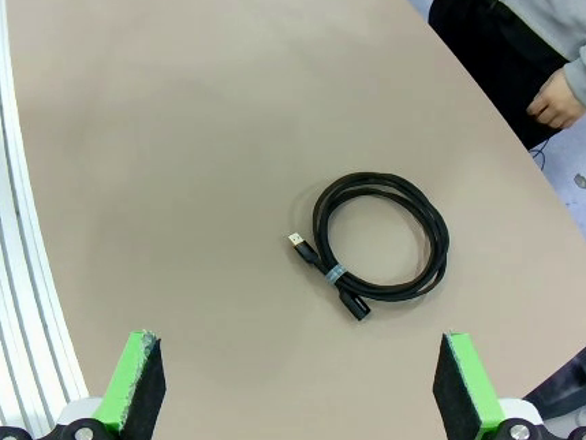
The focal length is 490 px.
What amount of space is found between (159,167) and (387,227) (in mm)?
252

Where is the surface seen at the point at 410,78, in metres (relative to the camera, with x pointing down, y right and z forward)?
(-0.192, 0.160, 0.643)

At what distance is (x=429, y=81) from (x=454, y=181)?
16.3cm

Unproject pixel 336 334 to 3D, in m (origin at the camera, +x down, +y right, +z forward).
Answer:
(0.108, 0.042, 0.461)

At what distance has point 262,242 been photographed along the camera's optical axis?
492mm

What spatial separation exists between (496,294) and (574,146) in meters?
1.83

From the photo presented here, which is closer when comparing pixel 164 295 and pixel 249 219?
pixel 164 295

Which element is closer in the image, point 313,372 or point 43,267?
point 313,372

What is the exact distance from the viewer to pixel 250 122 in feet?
1.83

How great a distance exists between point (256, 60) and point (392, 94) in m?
0.18

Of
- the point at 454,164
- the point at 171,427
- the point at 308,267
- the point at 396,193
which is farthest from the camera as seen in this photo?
the point at 454,164

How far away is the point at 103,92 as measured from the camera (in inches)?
21.42

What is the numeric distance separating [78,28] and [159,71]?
148 mm

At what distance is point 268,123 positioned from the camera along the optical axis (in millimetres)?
561

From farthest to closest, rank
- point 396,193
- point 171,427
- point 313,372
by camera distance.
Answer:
point 396,193 → point 313,372 → point 171,427

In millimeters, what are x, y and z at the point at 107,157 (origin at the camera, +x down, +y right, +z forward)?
(-67, -199, 504)

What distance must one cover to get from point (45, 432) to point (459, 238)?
1.728ft

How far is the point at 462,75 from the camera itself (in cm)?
66.7

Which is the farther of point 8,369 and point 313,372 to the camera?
point 8,369

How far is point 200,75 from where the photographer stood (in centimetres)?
57.9

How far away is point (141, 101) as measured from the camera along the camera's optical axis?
21.51 inches

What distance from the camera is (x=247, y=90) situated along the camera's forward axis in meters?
0.58

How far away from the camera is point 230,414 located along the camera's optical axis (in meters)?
0.41
